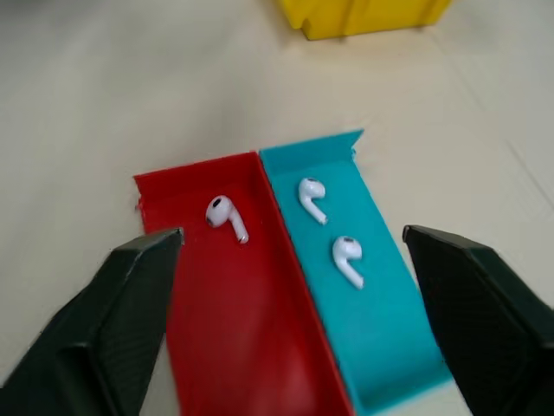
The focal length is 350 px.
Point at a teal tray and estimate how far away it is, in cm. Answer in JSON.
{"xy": [372, 295], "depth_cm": 22.1}
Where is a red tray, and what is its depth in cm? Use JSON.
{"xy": [235, 303], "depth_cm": 20.5}
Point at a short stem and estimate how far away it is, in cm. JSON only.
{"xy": [237, 226], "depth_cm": 22.0}
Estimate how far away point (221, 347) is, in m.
0.194
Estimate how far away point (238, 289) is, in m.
0.209
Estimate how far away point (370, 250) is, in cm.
23.5
